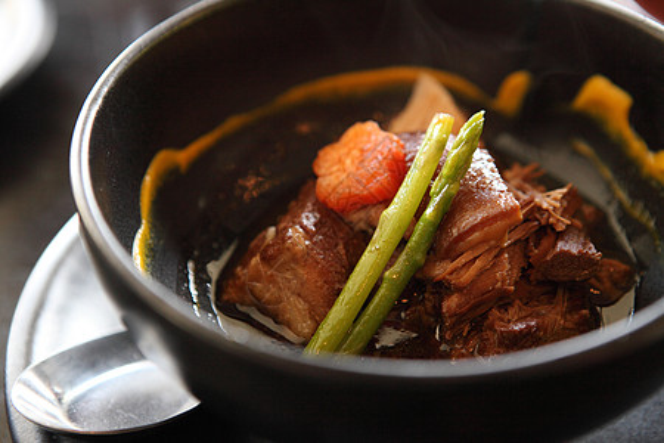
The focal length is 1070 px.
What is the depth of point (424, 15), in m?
0.33
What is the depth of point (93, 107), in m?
0.26
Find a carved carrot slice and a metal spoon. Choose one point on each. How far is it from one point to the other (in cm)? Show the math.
Carved carrot slice: pixel (360, 169), depth ≈ 29.2 cm
Metal spoon: pixel (99, 390), depth ≈ 26.9 cm
Offset in the image plane ≈ 8.7 cm
Depth offset = 29.2 - 26.9 = 2.3 cm
Straight-line distance = √(offset in the image plane² + depth offset²) = √(8.7² + 2.3²) = 9.0 cm
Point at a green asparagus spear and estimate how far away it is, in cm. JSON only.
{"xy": [418, 238], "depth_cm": 27.0}
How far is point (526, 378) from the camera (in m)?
0.21
